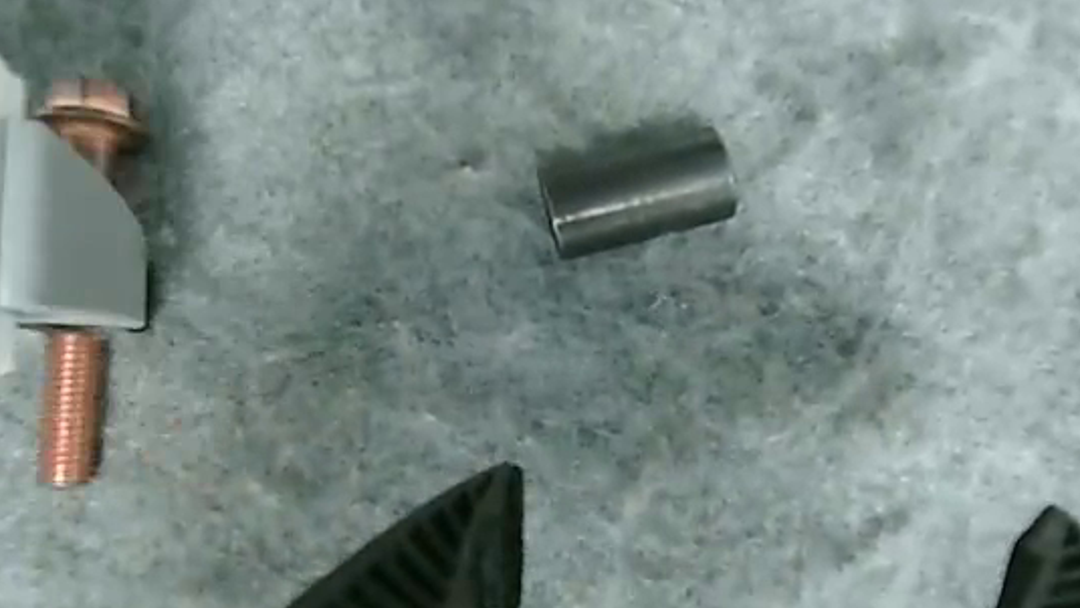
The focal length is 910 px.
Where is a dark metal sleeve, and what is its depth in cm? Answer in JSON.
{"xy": [634, 186], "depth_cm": 16.2}
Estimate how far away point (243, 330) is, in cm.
16.8
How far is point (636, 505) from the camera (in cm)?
16.0
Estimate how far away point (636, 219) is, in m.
0.162
